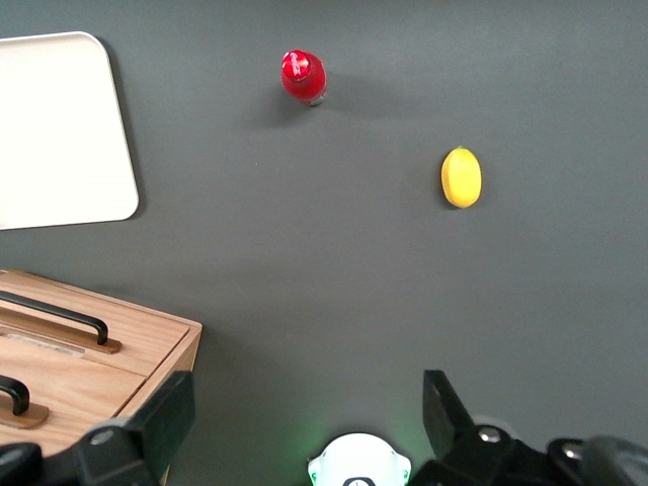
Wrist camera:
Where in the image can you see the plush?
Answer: No plush in view, so I can't say.
Is the coke bottle near 303,76 found on the right side of the jaws from the camera's view?
Answer: no
